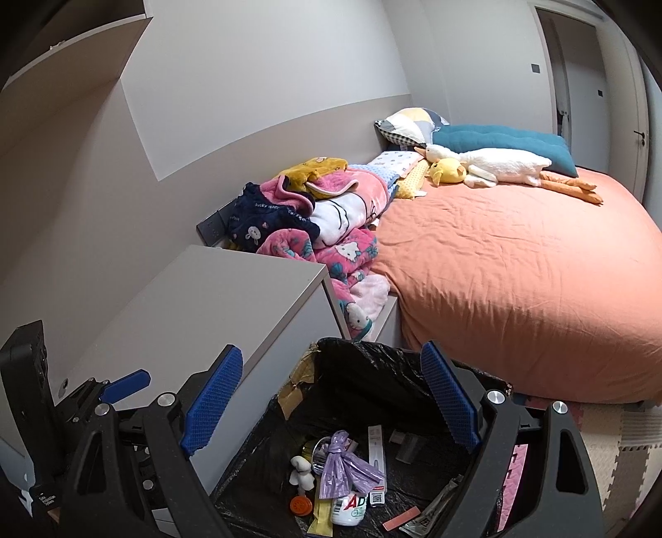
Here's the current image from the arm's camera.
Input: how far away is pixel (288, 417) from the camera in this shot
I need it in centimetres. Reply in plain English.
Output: The estimated depth of pixel (288, 417) from the camera is 36.5 cm.
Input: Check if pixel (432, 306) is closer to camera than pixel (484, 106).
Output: yes
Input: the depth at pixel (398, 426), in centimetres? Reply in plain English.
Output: From the look of it, pixel (398, 426) is 41.9 cm from the camera.
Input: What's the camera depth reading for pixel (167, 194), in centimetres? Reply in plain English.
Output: Along the camera's viewing axis, pixel (167, 194) is 57.2 cm out.
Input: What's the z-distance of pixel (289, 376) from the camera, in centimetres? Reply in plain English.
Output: Measured from the camera, pixel (289, 376) is 37.6 cm away.
